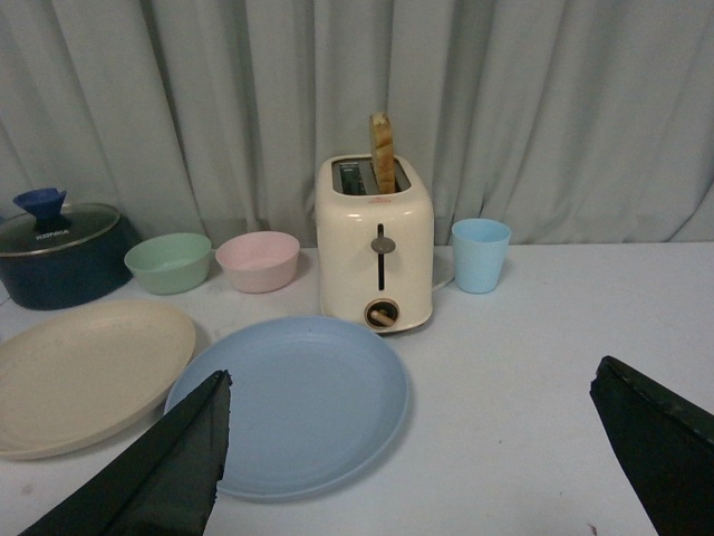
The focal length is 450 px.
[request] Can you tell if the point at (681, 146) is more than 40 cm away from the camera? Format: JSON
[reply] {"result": true}
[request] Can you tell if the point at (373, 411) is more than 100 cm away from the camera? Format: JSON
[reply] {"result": false}
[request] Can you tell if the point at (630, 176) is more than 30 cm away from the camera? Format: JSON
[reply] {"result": true}
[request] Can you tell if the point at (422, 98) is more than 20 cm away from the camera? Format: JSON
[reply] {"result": true}
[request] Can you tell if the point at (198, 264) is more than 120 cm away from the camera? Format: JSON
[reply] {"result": false}
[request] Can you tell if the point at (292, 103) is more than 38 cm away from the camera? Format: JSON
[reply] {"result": true}
